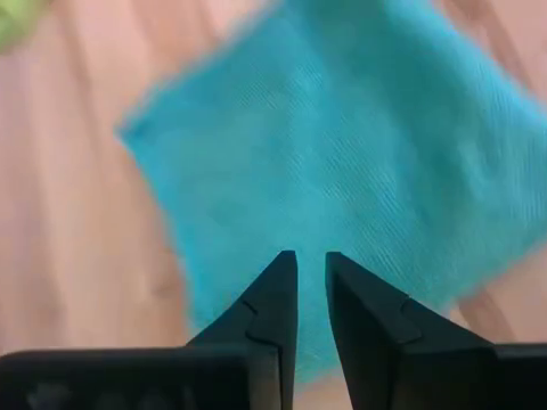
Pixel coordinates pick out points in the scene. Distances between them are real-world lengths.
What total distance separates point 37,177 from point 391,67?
0.686 feet

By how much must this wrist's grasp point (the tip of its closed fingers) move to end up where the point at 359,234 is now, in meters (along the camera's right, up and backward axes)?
(0.020, 0.007, -0.036)

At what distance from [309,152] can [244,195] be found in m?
0.04

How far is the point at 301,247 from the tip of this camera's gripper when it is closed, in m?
0.04

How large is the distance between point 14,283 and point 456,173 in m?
0.23

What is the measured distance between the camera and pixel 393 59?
15.4 cm

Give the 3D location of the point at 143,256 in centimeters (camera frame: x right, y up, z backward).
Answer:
(-6.4, -2.5, -18.3)

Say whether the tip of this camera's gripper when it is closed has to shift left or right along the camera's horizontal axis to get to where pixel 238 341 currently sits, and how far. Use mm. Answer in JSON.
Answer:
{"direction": "left", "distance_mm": 19}

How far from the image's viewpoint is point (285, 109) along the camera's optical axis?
0.562ft

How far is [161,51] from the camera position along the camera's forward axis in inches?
8.27

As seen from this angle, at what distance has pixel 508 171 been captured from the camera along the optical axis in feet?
0.41

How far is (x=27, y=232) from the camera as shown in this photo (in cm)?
21.8

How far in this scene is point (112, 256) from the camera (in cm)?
19.1

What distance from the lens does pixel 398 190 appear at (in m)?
0.14

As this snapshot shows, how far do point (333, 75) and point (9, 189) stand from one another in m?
0.21

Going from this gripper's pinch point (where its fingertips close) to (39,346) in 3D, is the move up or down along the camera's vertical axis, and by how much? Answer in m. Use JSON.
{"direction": "down", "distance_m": 0.056}

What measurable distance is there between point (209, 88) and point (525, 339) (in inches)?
6.61

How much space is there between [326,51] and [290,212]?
0.250ft

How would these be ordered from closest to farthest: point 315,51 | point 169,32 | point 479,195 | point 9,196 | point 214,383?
point 214,383 → point 479,195 → point 315,51 → point 169,32 → point 9,196

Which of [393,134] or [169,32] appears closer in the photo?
[393,134]

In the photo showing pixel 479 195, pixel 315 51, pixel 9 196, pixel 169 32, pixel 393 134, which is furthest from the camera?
pixel 9 196

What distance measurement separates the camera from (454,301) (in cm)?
12.7

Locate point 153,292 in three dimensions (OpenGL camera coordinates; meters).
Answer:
(-0.056, -0.041, -0.177)

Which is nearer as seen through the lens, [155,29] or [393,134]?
[393,134]

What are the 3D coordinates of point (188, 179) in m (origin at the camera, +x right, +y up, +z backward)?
(-0.040, 0.012, -0.179)

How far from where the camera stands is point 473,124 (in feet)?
0.44
